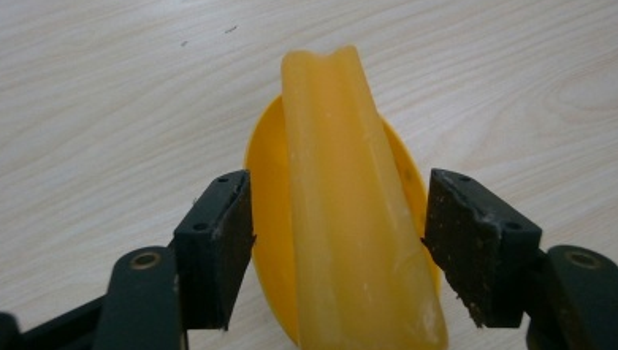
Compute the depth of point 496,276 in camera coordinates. ~70 millimetres
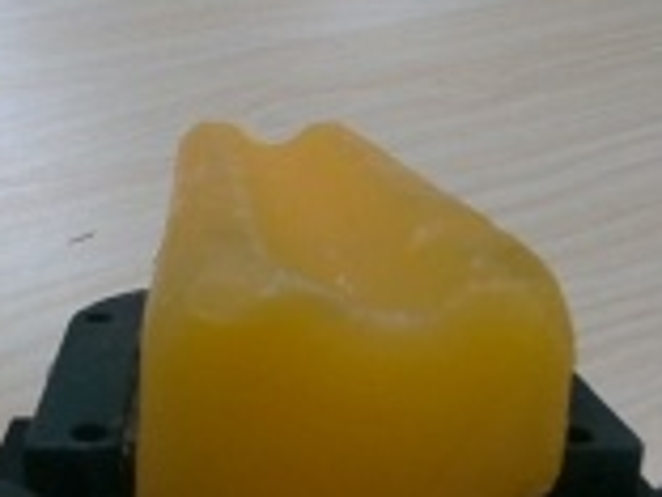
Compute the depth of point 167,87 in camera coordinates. ~353 millimetres
